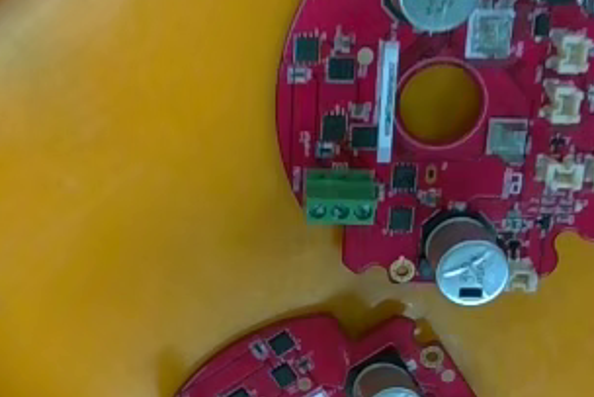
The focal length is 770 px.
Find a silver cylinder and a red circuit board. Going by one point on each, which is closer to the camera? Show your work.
Silver cylinder: at (466, 261), depth ≈ 17.0 cm
Red circuit board: at (321, 360), depth ≈ 20.0 cm
Compare the depths: 17.0 < 20.0
Answer: silver cylinder
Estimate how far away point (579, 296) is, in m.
0.203
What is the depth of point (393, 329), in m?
0.198
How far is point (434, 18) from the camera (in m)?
0.153
